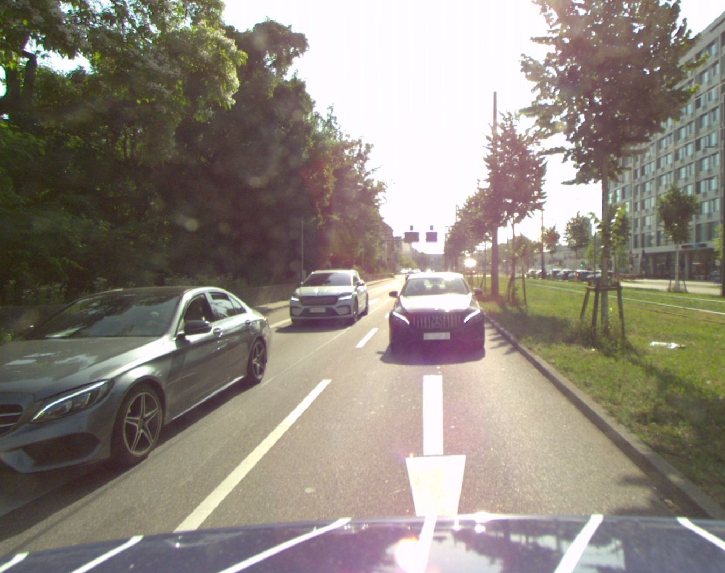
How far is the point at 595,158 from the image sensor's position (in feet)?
26.1

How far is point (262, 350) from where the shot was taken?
736cm

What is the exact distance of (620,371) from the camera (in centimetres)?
658

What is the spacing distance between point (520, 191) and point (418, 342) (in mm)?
10625

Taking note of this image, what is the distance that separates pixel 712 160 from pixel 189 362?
229 ft

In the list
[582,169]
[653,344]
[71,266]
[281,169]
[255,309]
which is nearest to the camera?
[582,169]

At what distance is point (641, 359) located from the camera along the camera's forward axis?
24.7 ft

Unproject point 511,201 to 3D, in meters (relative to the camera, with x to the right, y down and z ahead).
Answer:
(5.55, -3.12, 17.26)

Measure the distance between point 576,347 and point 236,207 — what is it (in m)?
16.6

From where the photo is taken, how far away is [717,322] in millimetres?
12236

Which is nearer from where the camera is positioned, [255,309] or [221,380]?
[221,380]

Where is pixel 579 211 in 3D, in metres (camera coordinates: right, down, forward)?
(21.54, -7.36, 45.56)

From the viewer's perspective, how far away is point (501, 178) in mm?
17577

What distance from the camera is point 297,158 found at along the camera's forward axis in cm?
2121

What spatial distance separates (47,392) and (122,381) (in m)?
0.51

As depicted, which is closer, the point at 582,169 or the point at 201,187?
the point at 582,169

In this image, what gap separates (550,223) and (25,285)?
2107 inches

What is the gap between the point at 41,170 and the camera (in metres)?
20.9

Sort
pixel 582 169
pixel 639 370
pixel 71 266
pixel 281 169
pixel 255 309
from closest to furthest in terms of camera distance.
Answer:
1. pixel 639 370
2. pixel 582 169
3. pixel 71 266
4. pixel 255 309
5. pixel 281 169

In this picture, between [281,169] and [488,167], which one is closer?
[488,167]

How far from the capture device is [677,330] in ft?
35.0

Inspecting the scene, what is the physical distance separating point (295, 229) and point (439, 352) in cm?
2586

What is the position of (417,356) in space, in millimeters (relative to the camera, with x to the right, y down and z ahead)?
(1101, 1321, 9324)
